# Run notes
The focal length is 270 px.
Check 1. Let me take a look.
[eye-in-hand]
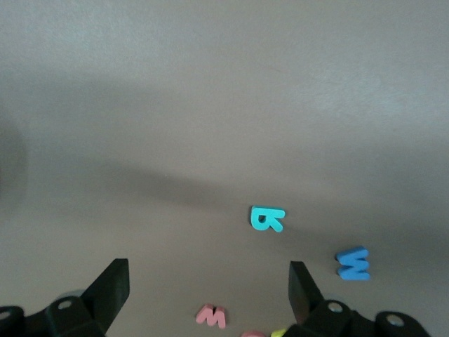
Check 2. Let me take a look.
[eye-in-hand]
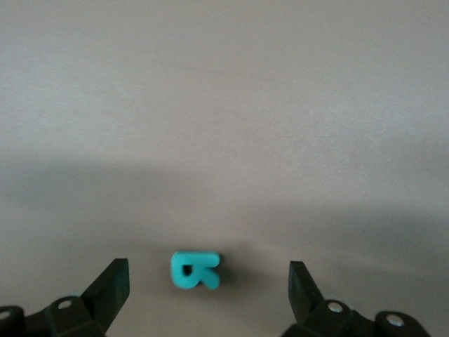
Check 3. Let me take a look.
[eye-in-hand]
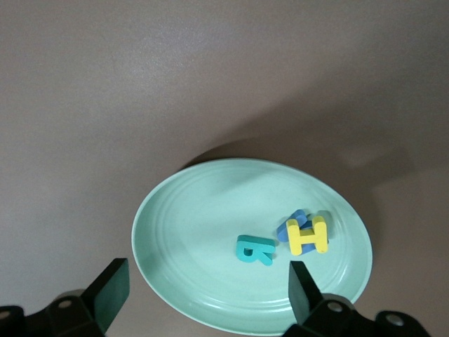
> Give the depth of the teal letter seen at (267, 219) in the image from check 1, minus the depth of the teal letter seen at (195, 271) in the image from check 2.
8.8 centimetres
